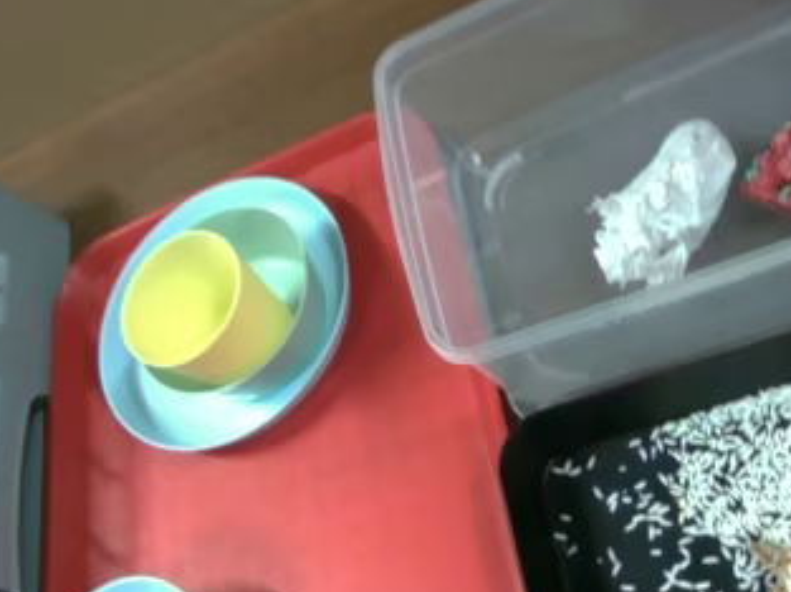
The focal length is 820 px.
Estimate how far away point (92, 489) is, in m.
0.52
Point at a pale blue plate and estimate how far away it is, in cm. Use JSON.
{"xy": [178, 421], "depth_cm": 50.6}
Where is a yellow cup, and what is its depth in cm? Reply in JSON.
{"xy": [205, 322], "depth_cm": 41.4}
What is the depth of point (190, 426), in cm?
49.8
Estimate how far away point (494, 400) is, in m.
0.42
